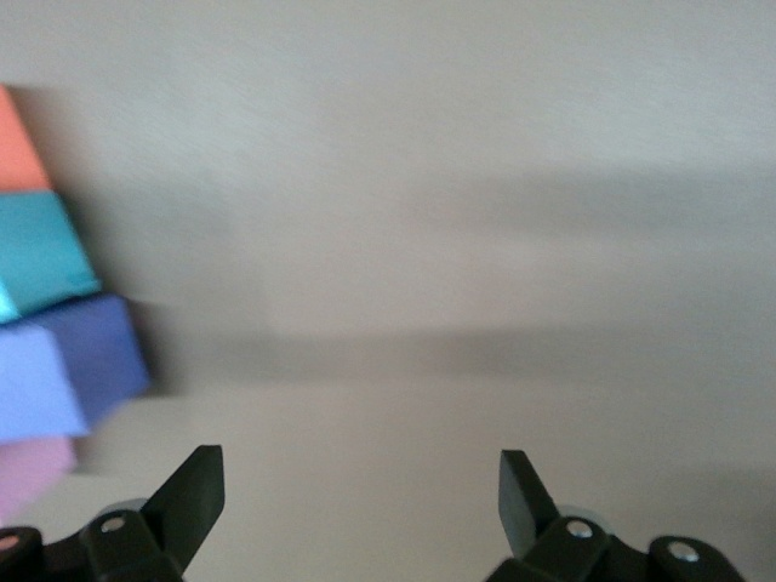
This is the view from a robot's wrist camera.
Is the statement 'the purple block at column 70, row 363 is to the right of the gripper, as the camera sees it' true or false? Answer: false
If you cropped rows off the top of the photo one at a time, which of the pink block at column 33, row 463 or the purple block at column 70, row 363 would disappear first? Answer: the purple block
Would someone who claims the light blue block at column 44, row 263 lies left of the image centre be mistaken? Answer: no
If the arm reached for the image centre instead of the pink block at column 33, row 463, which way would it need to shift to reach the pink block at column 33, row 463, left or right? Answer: left
